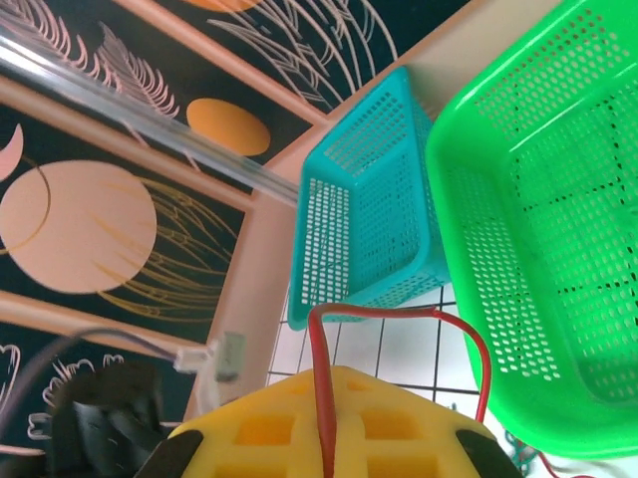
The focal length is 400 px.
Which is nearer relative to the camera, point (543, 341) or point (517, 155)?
point (543, 341)

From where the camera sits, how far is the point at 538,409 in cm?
27.7

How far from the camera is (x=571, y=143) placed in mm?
418

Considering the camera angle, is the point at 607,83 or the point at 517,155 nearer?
the point at 607,83

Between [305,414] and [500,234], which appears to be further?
[500,234]

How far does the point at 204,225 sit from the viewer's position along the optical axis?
85.4 cm

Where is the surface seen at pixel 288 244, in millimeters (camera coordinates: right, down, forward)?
(-73, 3, 960)

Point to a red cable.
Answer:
(317,359)

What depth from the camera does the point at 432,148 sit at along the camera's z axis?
45.5 centimetres

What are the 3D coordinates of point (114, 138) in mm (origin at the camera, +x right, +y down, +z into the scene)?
(-408, -208, 780)

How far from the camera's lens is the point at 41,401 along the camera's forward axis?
2.071 feet

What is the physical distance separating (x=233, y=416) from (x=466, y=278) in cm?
31.8

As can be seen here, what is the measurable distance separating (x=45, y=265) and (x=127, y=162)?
24.5 centimetres

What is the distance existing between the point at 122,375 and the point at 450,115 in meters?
0.421

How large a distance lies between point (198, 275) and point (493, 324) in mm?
632

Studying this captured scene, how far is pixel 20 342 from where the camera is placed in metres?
0.633

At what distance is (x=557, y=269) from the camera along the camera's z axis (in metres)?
0.379

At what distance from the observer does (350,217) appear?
2.337 ft
